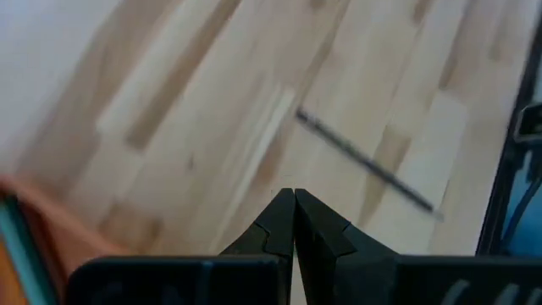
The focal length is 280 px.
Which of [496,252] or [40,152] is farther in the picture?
[496,252]

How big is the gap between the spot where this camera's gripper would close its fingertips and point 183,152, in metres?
0.143

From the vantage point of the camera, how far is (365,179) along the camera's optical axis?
254 millimetres

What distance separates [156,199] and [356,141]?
183mm

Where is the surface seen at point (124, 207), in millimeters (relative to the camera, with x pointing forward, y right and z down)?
(207, -113, 40)

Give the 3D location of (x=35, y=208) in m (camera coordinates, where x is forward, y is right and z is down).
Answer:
(0.194, -0.170, 0.039)

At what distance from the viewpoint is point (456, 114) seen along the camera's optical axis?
291 millimetres

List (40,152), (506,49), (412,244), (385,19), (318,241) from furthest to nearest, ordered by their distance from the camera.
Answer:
(506,49)
(385,19)
(412,244)
(40,152)
(318,241)

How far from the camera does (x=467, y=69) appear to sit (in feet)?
1.009

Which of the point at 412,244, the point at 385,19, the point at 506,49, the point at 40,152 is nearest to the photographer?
the point at 40,152

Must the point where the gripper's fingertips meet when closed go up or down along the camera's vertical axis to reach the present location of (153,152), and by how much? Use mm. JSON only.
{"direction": "up", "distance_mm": 21}

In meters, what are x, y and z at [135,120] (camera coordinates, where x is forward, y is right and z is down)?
(0.221, -0.111, -0.028)

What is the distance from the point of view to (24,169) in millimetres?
198

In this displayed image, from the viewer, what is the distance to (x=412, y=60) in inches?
11.54

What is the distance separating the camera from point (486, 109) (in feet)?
0.989

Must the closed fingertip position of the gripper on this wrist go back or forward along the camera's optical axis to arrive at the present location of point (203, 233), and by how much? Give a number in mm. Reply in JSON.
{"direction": "forward", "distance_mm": 106}

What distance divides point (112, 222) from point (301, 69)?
207 mm

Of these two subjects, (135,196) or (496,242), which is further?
(496,242)

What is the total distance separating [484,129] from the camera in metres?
0.295

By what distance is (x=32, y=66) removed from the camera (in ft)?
0.697

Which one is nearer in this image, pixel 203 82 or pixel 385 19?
pixel 203 82

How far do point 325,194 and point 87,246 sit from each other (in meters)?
0.189

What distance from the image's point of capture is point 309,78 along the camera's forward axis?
10.32 inches

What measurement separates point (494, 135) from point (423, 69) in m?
0.108

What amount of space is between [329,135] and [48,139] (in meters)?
0.227

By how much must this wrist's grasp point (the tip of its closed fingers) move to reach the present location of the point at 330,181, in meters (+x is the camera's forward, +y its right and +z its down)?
(0.136, 0.042, 0.005)

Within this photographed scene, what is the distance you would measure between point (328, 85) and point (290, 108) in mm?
46
